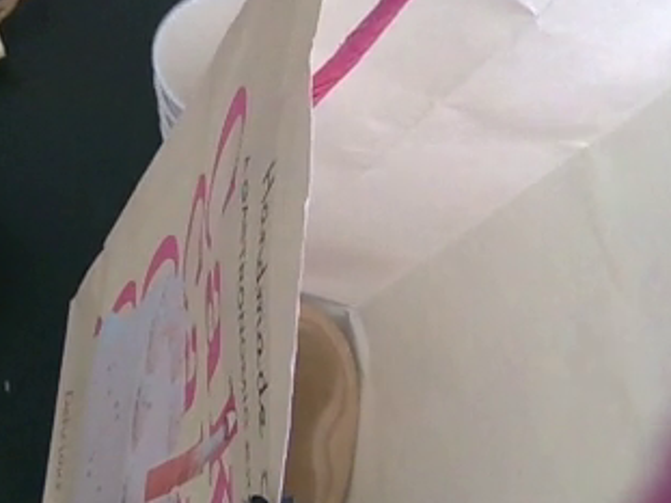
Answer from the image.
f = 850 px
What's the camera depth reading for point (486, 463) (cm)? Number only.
27.4
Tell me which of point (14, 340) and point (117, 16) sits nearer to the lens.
point (14, 340)
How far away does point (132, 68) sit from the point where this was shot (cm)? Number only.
58.4
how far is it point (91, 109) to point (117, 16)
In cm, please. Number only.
8.7
